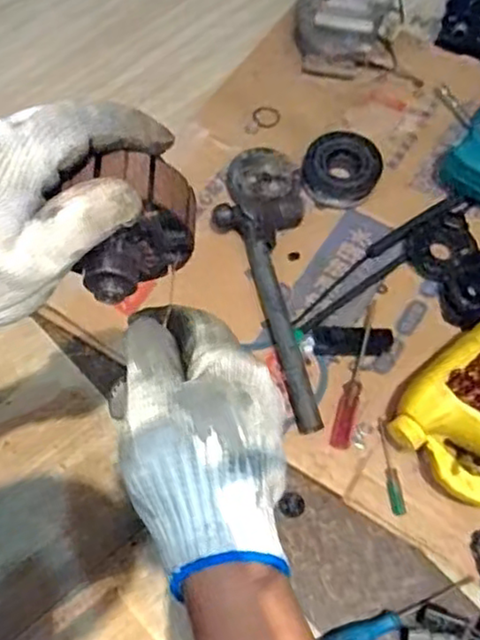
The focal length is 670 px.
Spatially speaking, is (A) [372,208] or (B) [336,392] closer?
(B) [336,392]

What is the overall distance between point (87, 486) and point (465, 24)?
34.95 inches

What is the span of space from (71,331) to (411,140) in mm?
579

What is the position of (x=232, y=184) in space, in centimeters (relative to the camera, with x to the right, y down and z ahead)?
(-1.5, -18.4, 98.1)

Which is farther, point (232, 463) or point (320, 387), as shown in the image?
point (320, 387)

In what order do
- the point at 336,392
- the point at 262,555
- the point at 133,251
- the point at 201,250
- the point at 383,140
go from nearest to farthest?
the point at 262,555 < the point at 133,251 < the point at 336,392 < the point at 201,250 < the point at 383,140

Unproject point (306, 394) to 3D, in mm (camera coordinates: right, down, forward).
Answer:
(77, 94, 818)

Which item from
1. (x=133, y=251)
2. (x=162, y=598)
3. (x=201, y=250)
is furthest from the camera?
(x=201, y=250)

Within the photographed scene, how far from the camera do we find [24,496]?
76.7cm

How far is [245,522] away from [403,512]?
1.859 feet

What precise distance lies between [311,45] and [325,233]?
1.056 ft

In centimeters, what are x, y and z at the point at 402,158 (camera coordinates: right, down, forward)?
(23.1, -22.6, 105.0)

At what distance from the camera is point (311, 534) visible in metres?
0.78

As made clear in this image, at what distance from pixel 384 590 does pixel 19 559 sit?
42.1cm

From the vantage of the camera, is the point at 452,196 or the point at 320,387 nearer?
the point at 320,387

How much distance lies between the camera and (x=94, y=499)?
0.77 metres

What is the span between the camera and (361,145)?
1.01 m

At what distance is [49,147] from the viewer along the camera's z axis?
287mm

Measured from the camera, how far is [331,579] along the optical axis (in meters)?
0.76

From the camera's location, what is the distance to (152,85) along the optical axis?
1.11m

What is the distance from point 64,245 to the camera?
294 mm

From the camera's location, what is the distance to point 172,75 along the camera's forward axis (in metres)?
1.13

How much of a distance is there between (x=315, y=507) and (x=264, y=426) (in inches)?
20.85
